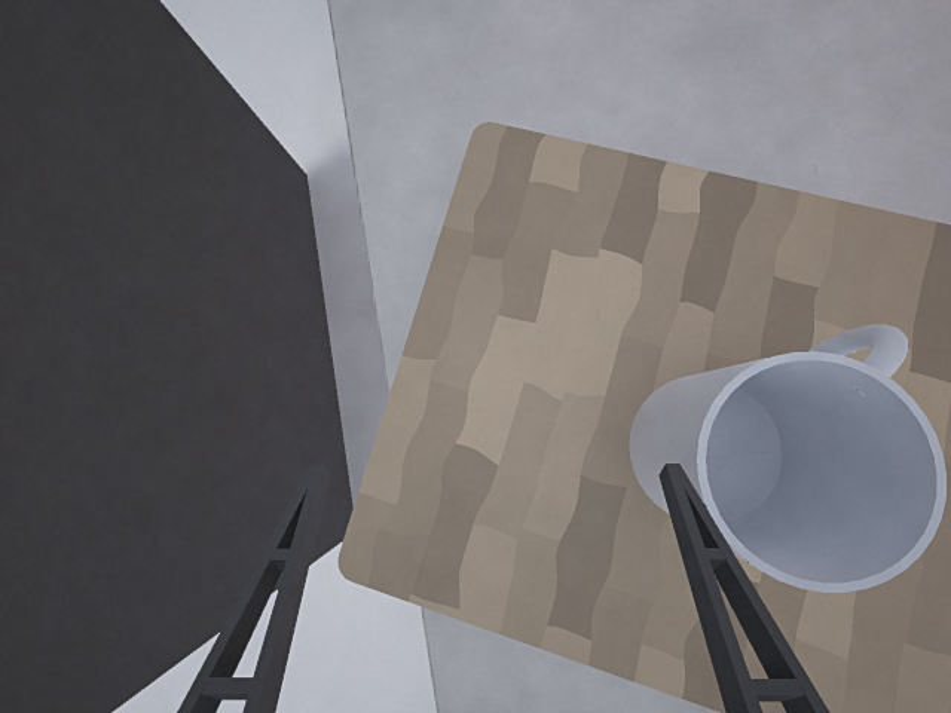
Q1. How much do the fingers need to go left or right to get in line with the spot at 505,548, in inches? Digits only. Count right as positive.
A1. +0.4

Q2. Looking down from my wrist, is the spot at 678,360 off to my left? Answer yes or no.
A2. no

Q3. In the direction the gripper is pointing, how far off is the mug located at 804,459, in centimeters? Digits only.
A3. 5.0

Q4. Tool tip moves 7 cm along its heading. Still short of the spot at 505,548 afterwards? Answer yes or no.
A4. no

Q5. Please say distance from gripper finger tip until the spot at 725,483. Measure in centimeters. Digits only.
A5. 17.2

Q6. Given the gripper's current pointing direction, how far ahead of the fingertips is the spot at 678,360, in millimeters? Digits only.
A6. 108

